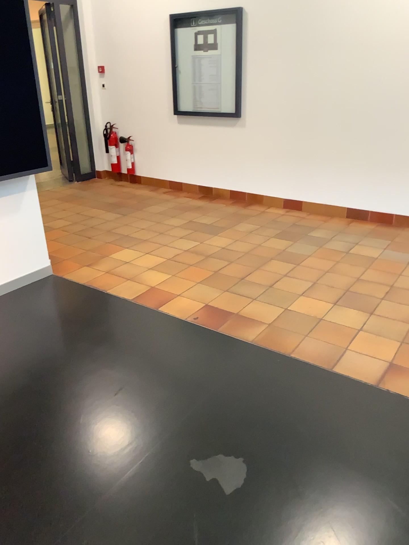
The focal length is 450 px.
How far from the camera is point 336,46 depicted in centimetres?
443

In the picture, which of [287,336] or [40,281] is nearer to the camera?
[287,336]

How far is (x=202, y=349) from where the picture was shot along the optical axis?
2.66m

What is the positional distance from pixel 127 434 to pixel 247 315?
1.25 meters

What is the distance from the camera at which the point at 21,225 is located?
3350mm

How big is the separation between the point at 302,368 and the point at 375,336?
0.58m

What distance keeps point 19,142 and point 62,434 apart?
190 centimetres

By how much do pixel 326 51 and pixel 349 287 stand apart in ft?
8.46

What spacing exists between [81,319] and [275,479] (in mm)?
1692

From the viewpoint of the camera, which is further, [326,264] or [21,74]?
[326,264]

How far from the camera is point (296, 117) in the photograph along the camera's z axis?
4.90 m

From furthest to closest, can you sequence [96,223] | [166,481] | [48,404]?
[96,223] > [48,404] > [166,481]

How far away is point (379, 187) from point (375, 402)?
3.05m

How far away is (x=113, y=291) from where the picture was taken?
11.0ft

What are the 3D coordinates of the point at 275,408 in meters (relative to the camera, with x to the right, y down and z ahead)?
(0.34, 0.69, 2.18)

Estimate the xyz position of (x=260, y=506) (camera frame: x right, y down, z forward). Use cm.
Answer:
(21, 90, 169)

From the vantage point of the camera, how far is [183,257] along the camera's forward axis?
3947 millimetres

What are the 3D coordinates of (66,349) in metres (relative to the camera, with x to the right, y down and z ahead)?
(-0.81, 0.49, 2.67)

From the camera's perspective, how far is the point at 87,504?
5.60ft

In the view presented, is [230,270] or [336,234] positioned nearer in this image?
[230,270]

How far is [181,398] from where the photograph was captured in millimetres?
2260

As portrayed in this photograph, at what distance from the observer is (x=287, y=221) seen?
15.9 feet

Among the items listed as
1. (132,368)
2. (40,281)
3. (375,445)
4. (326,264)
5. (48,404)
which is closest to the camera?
(375,445)
